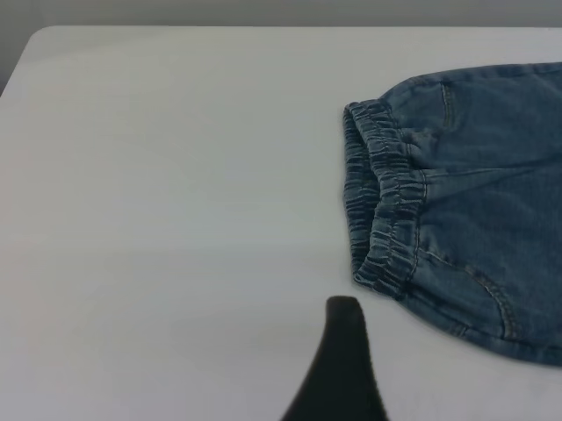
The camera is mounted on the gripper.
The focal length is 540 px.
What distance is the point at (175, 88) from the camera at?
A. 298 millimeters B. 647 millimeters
B

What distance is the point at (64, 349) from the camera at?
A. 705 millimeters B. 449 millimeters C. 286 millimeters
B

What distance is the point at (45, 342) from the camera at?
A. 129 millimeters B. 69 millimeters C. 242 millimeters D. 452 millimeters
D

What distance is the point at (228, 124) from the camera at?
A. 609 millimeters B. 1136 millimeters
A

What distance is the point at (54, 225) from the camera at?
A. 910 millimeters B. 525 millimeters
B

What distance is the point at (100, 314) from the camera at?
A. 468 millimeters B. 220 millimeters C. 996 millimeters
A

